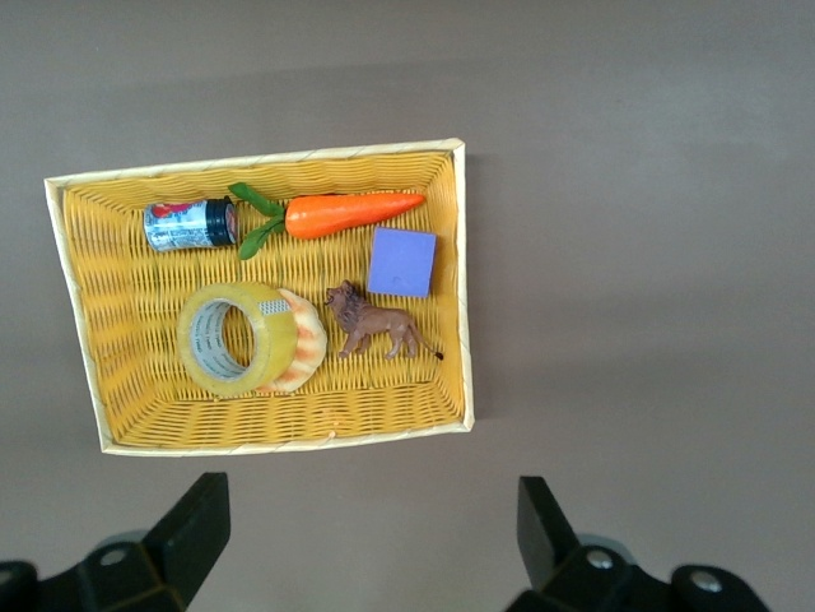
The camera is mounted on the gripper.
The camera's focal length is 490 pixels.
**Question:** After applying np.flipud to the image, which would appear lower, the orange carrot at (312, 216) or the tape?
**Answer:** the orange carrot

**Question:** If the photo were rotated 360 degrees, which side would the tape end up on, left or right?
**Answer:** left

**Question:** An arrow in the image starts at the brown lion toy and ends at the tape. Ignoring vertical movement, which way does it point, right or left?
**Answer:** left

**Question:** Reading the photo as a north-up map, which of the brown lion toy or the orange carrot would you reach first when walking in from its northern edge?
**Answer:** the orange carrot

